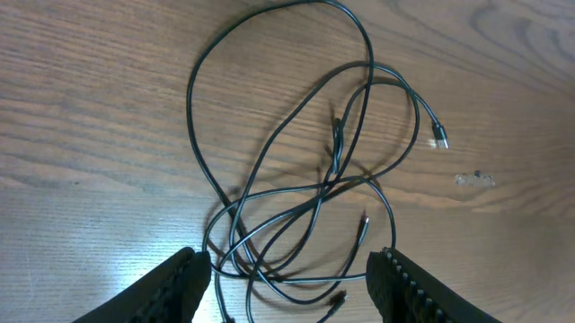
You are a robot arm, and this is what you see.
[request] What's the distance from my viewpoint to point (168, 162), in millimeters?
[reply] 275 mm
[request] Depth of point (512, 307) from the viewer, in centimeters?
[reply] 47.2 cm
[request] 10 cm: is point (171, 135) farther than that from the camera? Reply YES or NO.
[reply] YES
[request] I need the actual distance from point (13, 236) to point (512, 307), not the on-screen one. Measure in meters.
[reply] 0.662 m
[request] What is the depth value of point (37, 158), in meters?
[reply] 0.240 m
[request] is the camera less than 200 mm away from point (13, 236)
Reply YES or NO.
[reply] NO
